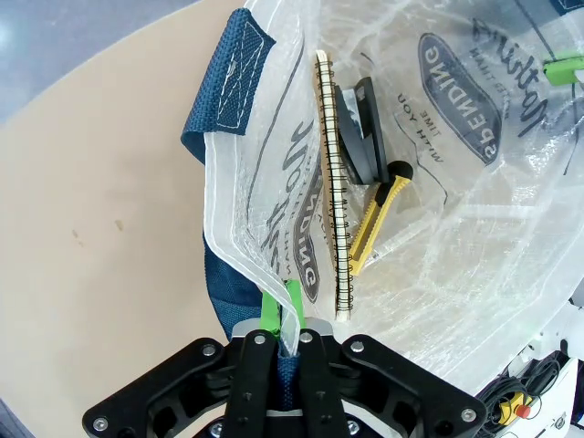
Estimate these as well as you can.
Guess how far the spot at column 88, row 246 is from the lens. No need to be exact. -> Maybe 33 centimeters.
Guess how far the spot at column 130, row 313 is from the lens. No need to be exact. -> Maybe 35 centimeters.
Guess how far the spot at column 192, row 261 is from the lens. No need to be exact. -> Maybe 36 centimeters.
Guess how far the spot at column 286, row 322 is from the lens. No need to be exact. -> Maybe 12 centimeters.
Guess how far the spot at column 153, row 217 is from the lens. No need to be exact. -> Maybe 34 centimeters.
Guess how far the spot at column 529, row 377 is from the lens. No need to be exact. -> Maybe 70 centimeters.
